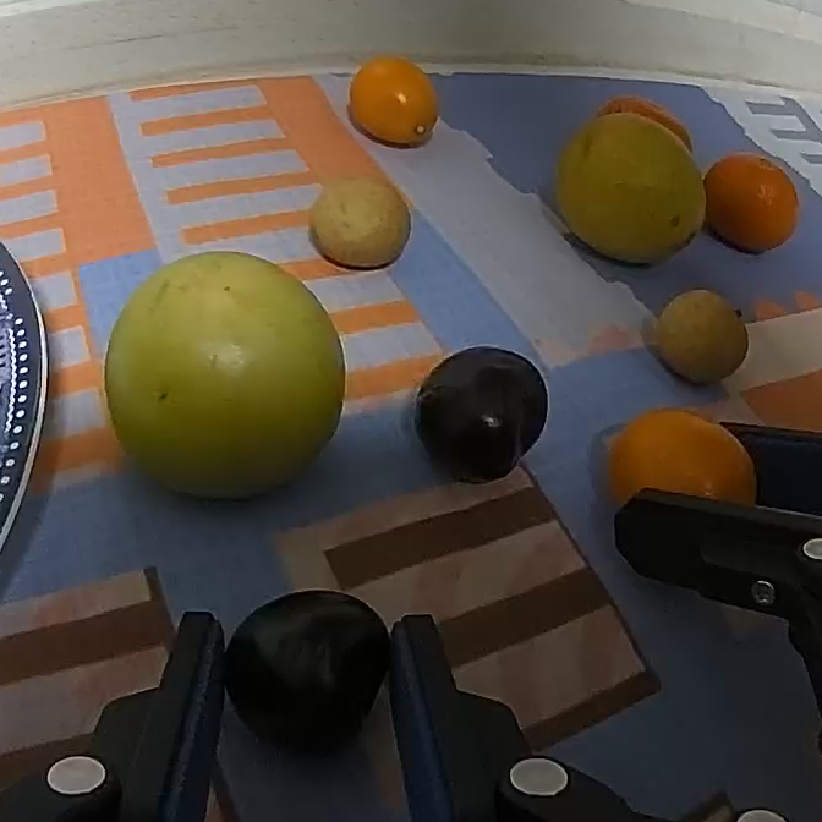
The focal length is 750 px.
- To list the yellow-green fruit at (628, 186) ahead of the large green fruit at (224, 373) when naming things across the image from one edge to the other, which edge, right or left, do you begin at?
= right
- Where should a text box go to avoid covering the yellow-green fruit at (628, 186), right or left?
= left
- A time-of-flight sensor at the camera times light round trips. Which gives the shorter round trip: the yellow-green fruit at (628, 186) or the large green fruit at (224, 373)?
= the large green fruit
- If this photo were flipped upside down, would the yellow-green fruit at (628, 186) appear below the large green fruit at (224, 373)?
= yes
